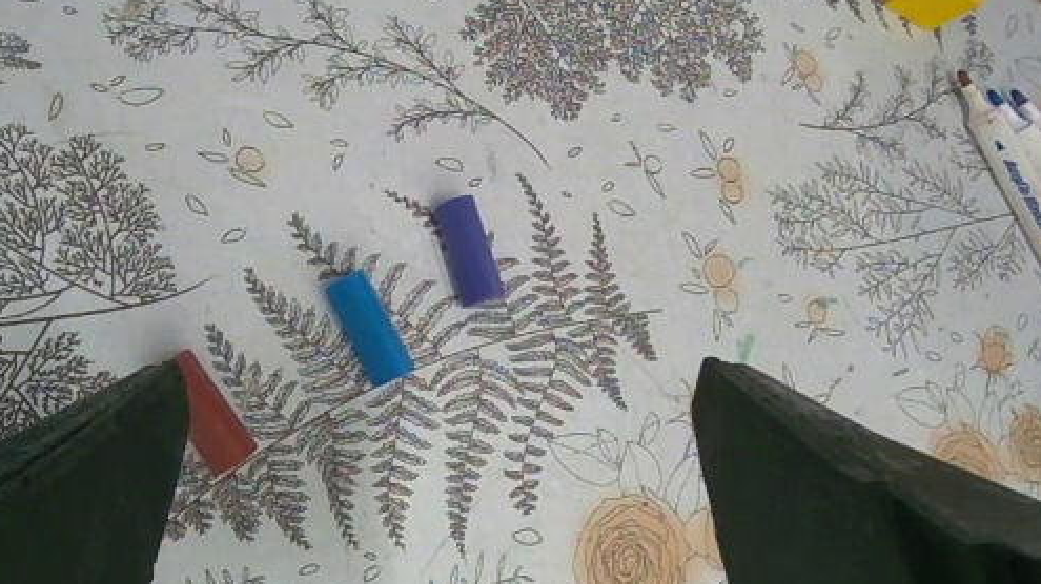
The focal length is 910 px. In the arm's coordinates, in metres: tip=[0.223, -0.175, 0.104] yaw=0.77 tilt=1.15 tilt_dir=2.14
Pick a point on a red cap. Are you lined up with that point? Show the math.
Red cap: at (211, 410)
Spot straight below the gripper: (293, 422)
Gap right in the picture ~ -0.022 m
Gap up in the picture ~ 0.002 m
Picture right, in the arm's axes = (cos(yaw), sin(yaw)) = (cos(0.77), sin(0.77)) = (0.718, 0.696)
Picture up, in the arm's axes = (-sin(yaw), cos(yaw)) = (-0.696, 0.718)
Move = gap right * picture right + gap up * picture up = -0.022 * (0.718, 0.696) + 0.002 * (-0.696, 0.718) = (-0.017, -0.014) m
Goal = tip + move = (0.223, -0.175) + (-0.017, -0.014) = (0.206, -0.189) m
Distance to move = sqrt((-0.017)**2 + (-0.014)**2) = 0.022 m
Lined up (within 0.02 m)? 0.022 >= 0.02, so no
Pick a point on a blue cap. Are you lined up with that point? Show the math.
Blue cap: at (369, 330)
Spot straight below the gripper: (293, 422)
Gap right in the picture ~ 0.017 m
Gap up in the picture ~ 0.024 m
Picture right, in the arm's axes = (cos(yaw), sin(yaw)) = (cos(0.77), sin(0.77)) = (0.718, 0.696)
Picture up, in the arm's axes = (-sin(yaw), cos(yaw)) = (-0.696, 0.718)
Move = gap right * picture right + gap up * picture up = 0.017 * (0.718, 0.696) + 0.024 * (-0.696, 0.718) = (-0.004, 0.029) m
Goal = tip + move = (0.223, -0.175) + (-0.004, 0.029) = (0.219, -0.146) m
Distance to move = sqrt((-0.004)**2 + 0.029**2) = 0.029 m
Lined up (within 0.02 m)? 0.029 >= 0.02, so no
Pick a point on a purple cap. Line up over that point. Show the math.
Purple cap: at (467, 248)
Spot straight below the gripper: (293, 422)
Gap right in the picture ~ 0.047 m
Gap up in the picture ~ 0.050 m
Picture right, in the arm's axes = (cos(yaw), sin(yaw)) = (cos(0.77), sin(0.77)) = (0.718, 0.696)
Picture up, in the arm's axes = (-sin(yaw), cos(yaw)) = (-0.696, 0.718)
Move = gap right * picture right + gap up * picture up = 0.047 * (0.718, 0.696) + 0.050 * (-0.696, 0.718) = (-0.001, 0.069) m
Goal = tip + move = (0.223, -0.175) + (-0.001, 0.069) = (0.222, -0.106) m
Distance to move = sqrt((-0.001)**2 + 0.069**2) = 0.069 m
Lined up before moving (within 0.02 m)? 0.069 >= 0.02, so no
